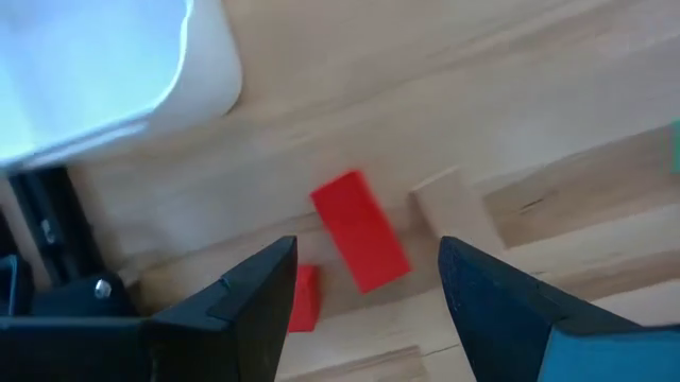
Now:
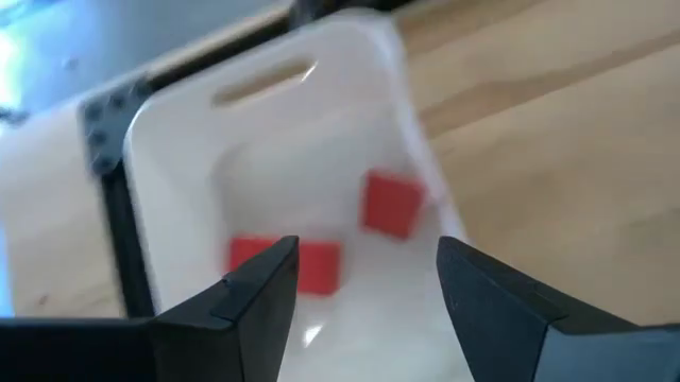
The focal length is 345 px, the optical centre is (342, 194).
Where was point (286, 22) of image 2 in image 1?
out of view
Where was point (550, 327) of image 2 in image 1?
on the gripper
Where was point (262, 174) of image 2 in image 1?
out of view
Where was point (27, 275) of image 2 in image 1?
out of view
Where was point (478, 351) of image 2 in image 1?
on the gripper
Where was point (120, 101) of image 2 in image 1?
out of view
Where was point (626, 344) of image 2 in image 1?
on the gripper
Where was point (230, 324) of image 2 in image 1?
on the gripper
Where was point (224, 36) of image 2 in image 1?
out of view
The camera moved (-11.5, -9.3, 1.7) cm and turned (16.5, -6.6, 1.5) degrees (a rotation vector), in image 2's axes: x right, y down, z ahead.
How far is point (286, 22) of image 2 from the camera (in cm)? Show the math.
Match in image 1: out of view, so can't triangulate
Estimated depth: about 23.7 cm
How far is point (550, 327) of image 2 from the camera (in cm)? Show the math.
Match in image 1: it moves with the camera, so can't triangulate
Estimated depth: about 5.9 cm
